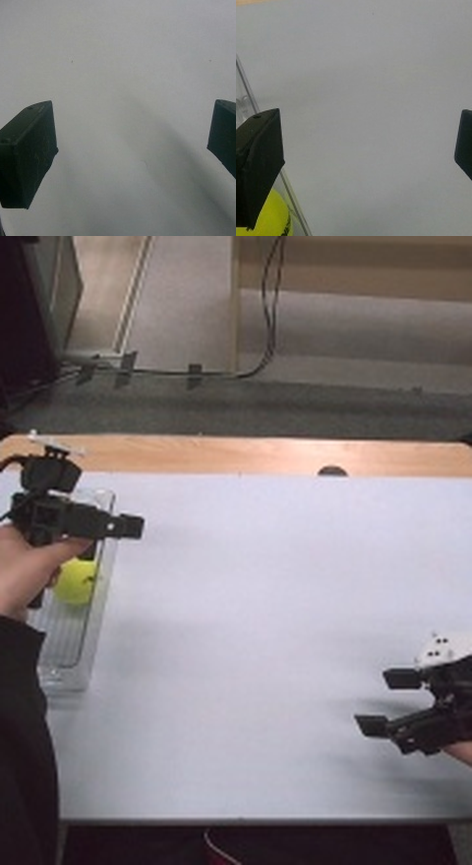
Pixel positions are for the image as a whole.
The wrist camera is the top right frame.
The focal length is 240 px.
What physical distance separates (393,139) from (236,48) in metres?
0.198

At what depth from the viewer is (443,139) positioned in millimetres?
287

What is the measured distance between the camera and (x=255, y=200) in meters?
0.072

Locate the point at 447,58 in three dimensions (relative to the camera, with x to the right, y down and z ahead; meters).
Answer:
(0.132, -0.084, 0.341)

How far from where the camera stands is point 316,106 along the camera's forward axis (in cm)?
25.4

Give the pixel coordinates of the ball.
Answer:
(272, 229)

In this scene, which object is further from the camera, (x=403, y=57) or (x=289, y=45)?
(x=403, y=57)

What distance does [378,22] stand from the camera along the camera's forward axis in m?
0.326

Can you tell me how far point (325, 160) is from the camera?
0.236m

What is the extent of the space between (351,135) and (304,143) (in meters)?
0.050

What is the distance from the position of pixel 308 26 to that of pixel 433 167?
222mm

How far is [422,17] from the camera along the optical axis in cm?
35.5

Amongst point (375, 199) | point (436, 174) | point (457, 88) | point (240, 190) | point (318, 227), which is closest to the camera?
point (240, 190)

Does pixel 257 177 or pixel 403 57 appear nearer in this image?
pixel 257 177

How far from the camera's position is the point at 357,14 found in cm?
31.9

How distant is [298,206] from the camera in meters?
0.213

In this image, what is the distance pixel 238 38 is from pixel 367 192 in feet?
0.706

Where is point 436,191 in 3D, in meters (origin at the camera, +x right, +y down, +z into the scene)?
(0.089, 0.080, 0.259)
